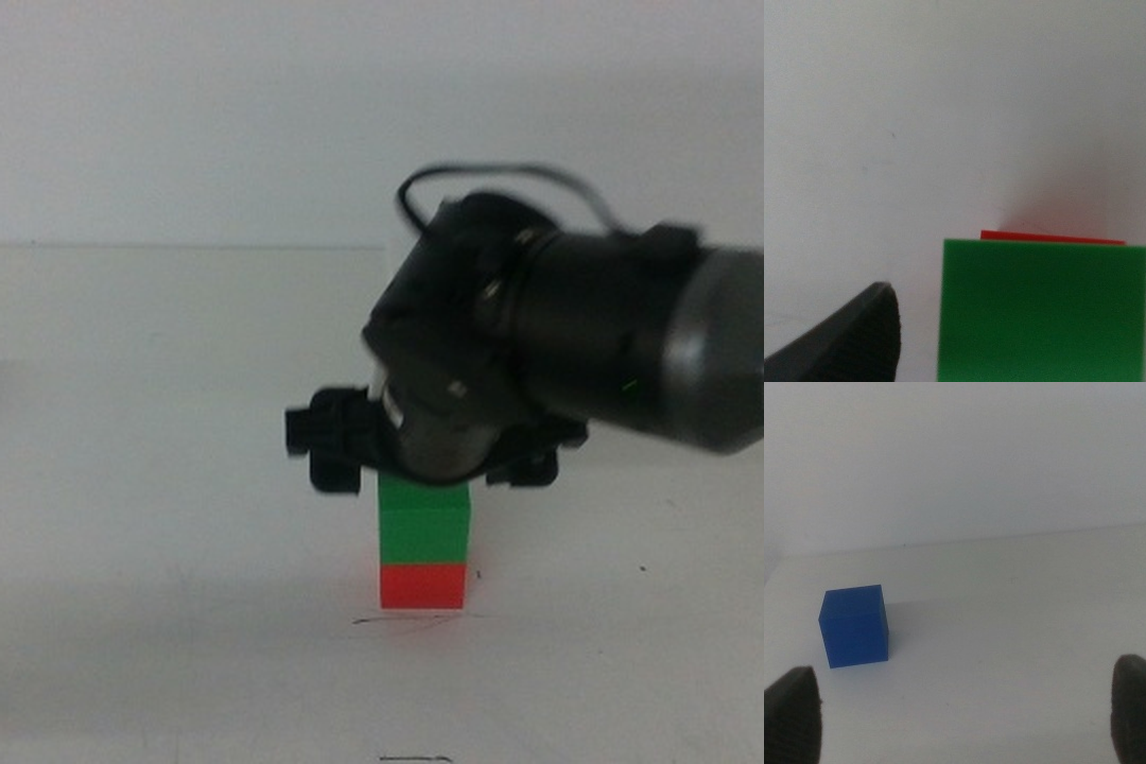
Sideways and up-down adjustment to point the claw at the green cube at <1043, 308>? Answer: right 0.1 centimeters / up 0.4 centimeters
